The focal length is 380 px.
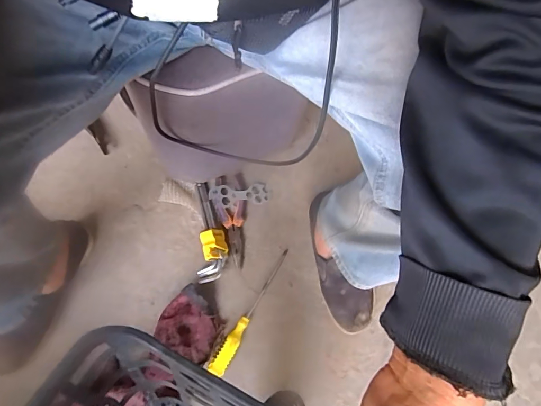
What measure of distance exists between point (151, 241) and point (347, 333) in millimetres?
404

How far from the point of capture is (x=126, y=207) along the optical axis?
75.0 cm

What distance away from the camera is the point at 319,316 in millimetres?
718

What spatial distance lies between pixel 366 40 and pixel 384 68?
0.032m

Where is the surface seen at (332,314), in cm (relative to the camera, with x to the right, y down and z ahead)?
(11.2, 20.0, 69.2)

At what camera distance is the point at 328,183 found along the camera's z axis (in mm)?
812

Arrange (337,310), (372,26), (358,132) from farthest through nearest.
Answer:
1. (337,310)
2. (358,132)
3. (372,26)

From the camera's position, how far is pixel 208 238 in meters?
0.688

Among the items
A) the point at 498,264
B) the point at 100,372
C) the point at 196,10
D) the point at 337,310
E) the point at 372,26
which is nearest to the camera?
the point at 498,264

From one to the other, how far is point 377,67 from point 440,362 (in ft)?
0.822

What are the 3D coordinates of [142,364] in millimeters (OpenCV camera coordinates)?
(-86, 109, 258)

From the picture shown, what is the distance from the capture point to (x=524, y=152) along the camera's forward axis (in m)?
0.218

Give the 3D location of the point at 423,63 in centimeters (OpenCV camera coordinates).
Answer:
(10.5, -9.6, 26.2)

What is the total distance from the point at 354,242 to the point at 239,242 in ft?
0.833

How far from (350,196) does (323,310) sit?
0.938ft

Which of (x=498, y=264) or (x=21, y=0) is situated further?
(x=21, y=0)

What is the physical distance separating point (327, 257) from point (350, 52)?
0.394 m

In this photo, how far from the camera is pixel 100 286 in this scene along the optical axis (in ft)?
2.245

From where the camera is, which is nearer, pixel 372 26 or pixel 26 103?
pixel 26 103

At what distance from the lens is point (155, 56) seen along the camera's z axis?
1.399 feet

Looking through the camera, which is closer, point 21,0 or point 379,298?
point 21,0

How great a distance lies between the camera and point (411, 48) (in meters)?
0.331

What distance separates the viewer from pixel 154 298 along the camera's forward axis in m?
0.685
